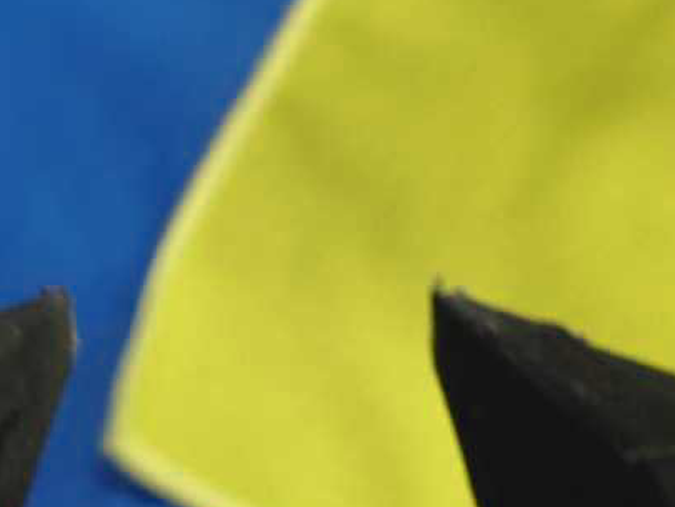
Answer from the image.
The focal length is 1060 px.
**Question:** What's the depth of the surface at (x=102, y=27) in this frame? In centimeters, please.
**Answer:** 32.6 centimeters

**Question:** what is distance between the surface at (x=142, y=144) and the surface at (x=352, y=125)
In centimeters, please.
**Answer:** 6.3 centimeters

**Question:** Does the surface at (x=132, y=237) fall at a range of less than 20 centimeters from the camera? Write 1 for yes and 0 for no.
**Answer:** 0

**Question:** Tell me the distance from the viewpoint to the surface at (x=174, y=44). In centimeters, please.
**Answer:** 32.6 centimeters

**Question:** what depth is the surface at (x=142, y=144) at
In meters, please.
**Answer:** 0.309 meters

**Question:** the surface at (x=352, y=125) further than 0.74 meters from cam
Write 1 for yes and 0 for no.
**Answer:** 0

